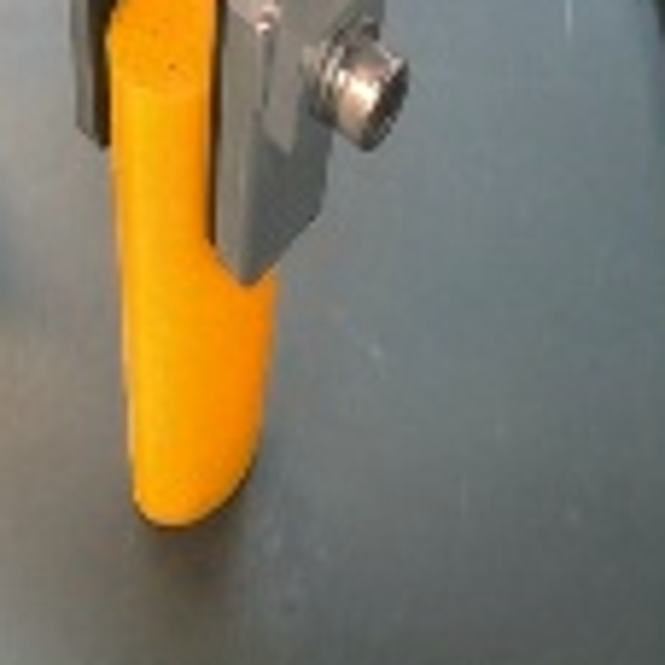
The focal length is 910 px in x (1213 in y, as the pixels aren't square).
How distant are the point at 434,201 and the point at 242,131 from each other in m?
0.138

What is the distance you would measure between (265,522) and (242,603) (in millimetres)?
16

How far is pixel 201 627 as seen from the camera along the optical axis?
0.195 meters

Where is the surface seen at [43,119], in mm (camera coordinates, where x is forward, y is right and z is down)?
(250, -82, -46)

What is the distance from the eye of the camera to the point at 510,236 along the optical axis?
0.842 ft

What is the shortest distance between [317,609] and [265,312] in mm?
53

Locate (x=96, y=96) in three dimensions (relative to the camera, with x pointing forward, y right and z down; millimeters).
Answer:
(148, -39, -30)

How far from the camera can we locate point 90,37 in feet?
0.462

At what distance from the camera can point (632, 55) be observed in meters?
0.295

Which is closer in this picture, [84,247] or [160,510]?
[160,510]

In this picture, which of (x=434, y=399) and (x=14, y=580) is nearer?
(x=14, y=580)

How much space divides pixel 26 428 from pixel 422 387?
3.80 inches

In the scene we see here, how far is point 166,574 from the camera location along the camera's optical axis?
199 millimetres

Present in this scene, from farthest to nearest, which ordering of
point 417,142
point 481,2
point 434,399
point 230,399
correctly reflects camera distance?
point 481,2 → point 417,142 → point 434,399 → point 230,399

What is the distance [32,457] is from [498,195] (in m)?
0.137

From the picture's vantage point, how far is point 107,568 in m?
0.197

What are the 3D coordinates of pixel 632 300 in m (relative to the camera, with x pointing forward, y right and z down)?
(0.253, 0.076, -0.006)

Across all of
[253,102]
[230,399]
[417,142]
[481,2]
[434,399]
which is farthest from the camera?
[481,2]

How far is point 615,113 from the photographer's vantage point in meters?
0.283

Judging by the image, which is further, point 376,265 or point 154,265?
point 376,265

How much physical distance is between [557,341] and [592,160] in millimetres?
51

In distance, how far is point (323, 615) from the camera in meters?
0.202

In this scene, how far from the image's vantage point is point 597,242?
260 mm
